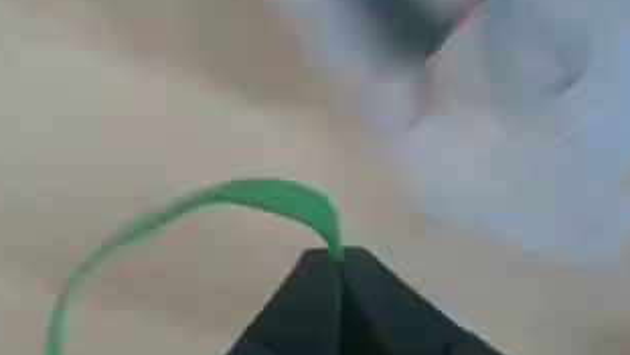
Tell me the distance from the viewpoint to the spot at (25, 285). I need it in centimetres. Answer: 23.6 centimetres from the camera.
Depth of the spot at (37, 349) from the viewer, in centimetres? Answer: 23.6 centimetres.
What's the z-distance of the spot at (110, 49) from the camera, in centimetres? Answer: The camera is 24.8 centimetres from the spot at (110, 49).
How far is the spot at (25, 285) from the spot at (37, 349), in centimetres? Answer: That's roughly 2.4 centimetres.
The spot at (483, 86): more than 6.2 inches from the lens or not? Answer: yes
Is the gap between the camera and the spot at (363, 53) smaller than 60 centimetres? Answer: yes
